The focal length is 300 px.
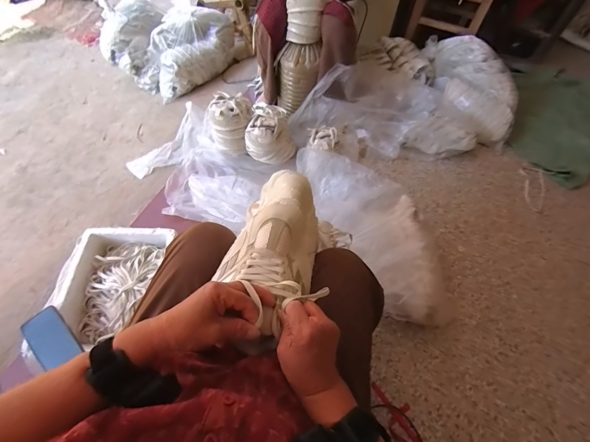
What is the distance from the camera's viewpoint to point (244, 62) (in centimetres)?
162.4

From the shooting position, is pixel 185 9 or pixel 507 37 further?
pixel 507 37

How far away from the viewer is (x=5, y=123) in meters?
1.464

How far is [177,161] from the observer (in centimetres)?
121.9

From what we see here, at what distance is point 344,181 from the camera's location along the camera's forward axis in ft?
3.388

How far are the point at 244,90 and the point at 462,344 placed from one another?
140.2 cm

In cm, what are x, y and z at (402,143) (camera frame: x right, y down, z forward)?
(44.9, -32.5, 123.9)

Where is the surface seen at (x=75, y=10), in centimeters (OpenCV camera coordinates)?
(-144.7, -138.7, 194.9)

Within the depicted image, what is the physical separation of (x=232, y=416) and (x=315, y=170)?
2.812ft

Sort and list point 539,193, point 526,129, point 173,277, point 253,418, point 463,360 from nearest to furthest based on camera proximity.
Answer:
point 253,418 → point 173,277 → point 463,360 → point 539,193 → point 526,129

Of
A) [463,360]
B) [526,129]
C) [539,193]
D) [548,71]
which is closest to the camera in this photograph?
[463,360]

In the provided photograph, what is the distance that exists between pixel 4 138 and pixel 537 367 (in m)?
2.290

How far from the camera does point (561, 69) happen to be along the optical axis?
1.569 metres

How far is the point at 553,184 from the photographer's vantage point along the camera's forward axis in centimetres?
120.9

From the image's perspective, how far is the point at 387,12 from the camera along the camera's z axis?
1.446 m

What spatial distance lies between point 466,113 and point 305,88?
0.723 metres

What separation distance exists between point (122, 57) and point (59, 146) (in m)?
0.506

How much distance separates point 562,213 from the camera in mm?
1153

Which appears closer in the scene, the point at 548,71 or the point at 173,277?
the point at 173,277

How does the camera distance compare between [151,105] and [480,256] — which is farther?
[151,105]

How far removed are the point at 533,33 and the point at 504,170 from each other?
0.991m

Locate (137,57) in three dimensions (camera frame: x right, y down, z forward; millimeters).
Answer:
(-759, -788, 1426)

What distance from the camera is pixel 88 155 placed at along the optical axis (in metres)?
1.282
